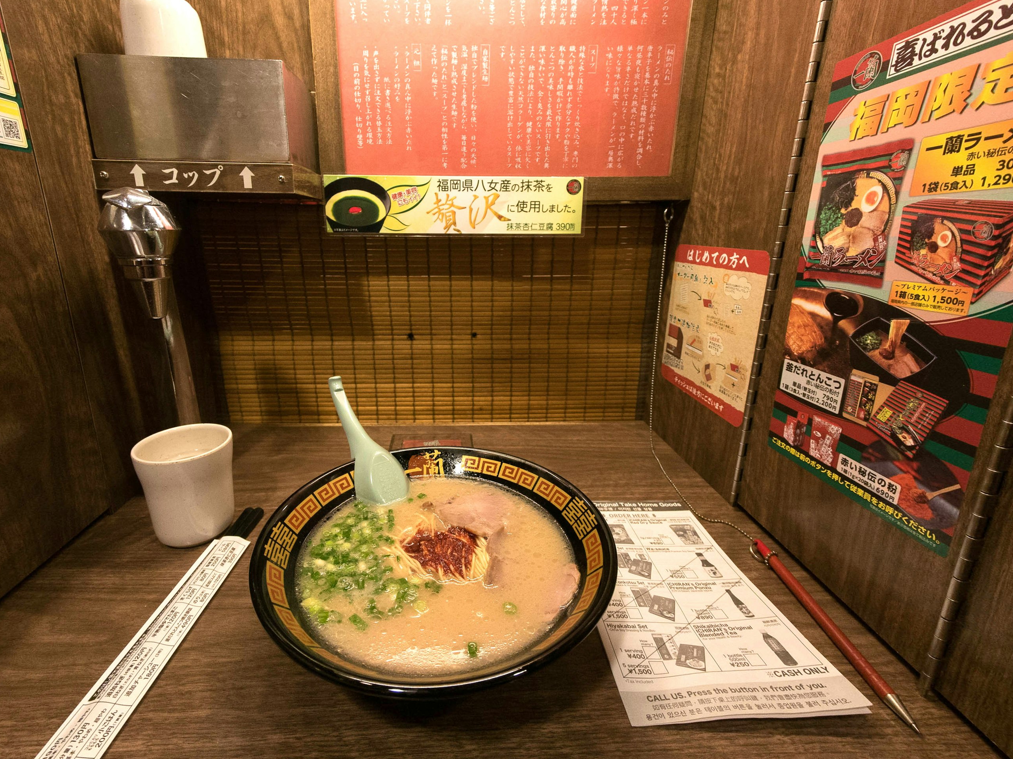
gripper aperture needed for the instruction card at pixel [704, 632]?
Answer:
10 centimetres.
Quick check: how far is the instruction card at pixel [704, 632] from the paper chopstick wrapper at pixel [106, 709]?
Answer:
32 centimetres.
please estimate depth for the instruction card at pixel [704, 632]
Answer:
31 centimetres.
